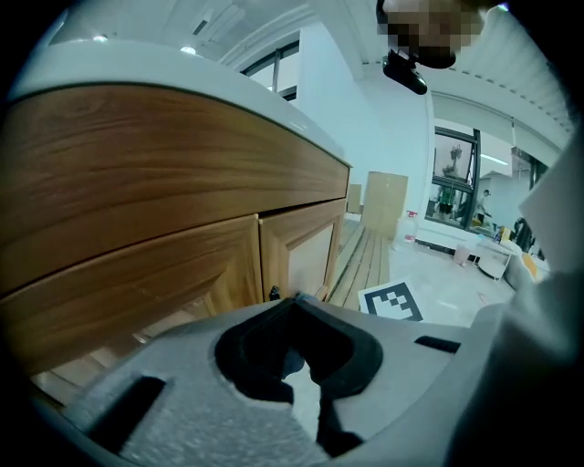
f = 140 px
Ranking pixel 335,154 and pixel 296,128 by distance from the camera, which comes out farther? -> pixel 335,154
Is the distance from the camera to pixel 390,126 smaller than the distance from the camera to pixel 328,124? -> yes
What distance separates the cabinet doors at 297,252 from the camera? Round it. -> roughly 7 inches
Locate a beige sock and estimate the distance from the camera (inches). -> I can't find the beige sock in this picture.
